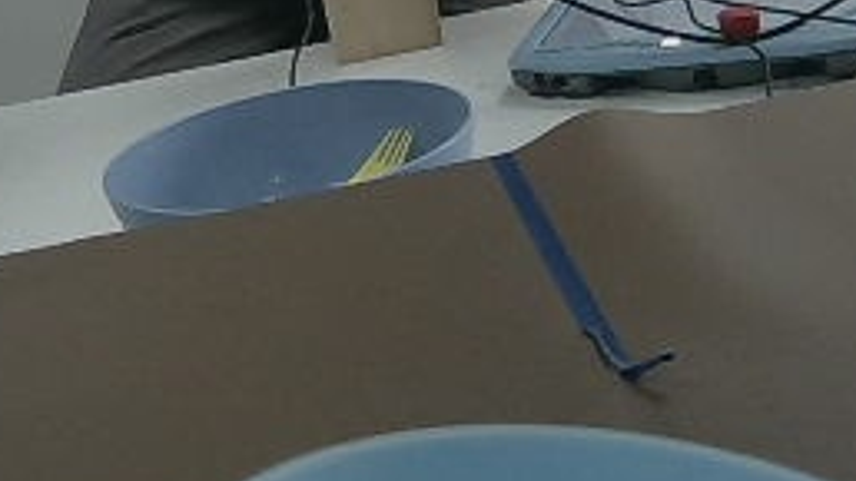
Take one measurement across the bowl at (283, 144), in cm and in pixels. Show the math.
Physical size ≈ 19.6 cm
Edge pixels: (102, 183), (469, 104)
Size in the image = sqrt((469 - 102)^2 + (183 - 104)^2) = 375 px
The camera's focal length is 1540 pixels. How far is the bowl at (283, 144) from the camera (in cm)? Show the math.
Distance = focal length * physical size / size in the image = 1540 * 19.6 / 375 = 80.5 cm
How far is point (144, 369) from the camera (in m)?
0.557
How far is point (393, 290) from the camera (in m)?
0.586
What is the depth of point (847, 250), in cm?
55.0
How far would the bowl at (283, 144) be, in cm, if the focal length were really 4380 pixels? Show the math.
Distance = focal length * physical size / size in the image = 4380 * 19.6 / 375 = 228.9 cm
